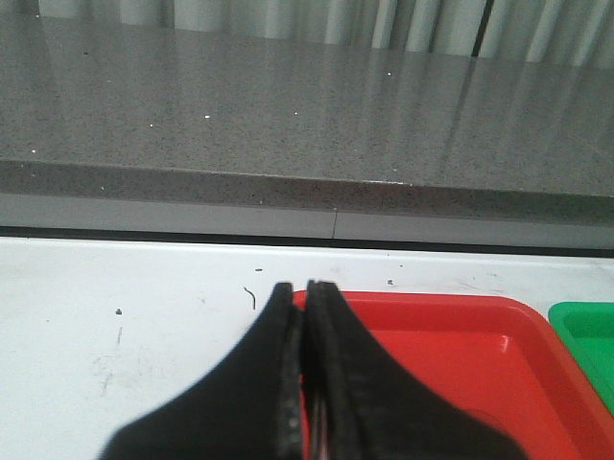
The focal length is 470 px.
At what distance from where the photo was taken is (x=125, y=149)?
0.524 m

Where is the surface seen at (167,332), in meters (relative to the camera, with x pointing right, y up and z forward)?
(-0.129, -0.114, 0.435)

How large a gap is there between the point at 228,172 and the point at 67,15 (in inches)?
29.84

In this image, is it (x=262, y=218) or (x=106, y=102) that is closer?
(x=262, y=218)

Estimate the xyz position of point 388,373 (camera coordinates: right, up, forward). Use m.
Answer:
(0.013, -0.027, 0.078)

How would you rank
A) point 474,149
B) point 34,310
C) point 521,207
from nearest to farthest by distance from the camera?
point 34,310, point 521,207, point 474,149

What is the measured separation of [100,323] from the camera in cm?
43.6

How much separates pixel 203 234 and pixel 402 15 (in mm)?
759

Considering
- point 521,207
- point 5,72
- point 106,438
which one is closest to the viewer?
point 106,438

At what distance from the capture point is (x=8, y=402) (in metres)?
0.361

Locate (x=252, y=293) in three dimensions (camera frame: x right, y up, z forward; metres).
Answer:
(-0.057, -0.088, 0.488)

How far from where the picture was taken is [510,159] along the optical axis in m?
0.611

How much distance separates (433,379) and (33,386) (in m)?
0.330

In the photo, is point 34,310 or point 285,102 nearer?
point 34,310

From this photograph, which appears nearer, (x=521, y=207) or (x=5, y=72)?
(x=521, y=207)

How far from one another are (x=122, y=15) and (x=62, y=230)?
2.151 feet

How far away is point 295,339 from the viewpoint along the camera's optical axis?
10.3cm

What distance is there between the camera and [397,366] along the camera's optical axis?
0.080 m

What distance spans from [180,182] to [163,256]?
87mm

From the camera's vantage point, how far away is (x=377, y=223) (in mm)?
561

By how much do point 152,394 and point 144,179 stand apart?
0.224 metres

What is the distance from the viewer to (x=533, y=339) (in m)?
0.440

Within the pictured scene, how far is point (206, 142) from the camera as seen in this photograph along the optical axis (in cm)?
56.5
